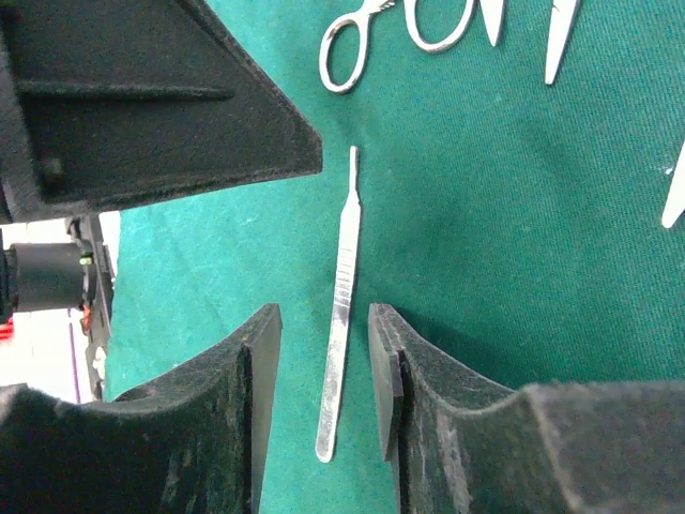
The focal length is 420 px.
Let me know the depth of the spot at pixel 556,347. -> I'd estimate 11 cm.
Let me know the depth of the spot at pixel 627,278. -> I'd estimate 10 cm.
Let me know the depth of the spot at pixel 358,439. -> I'd estimate 16 cm.
Let me know the depth of the spot at pixel 585,258. -> I'd estimate 10 cm.
Let me know the depth of the spot at pixel 34,186. -> I'd estimate 8 cm.
Let me know the depth of the spot at pixel 17,110. -> I'd estimate 7 cm.
The spot at pixel 630,235 to the spot at pixel 556,347, how far? -> Roughly 3 cm in a straight line.
Guess how far the spot at pixel 630,235 is from the lens. -> Looks like 10 cm.
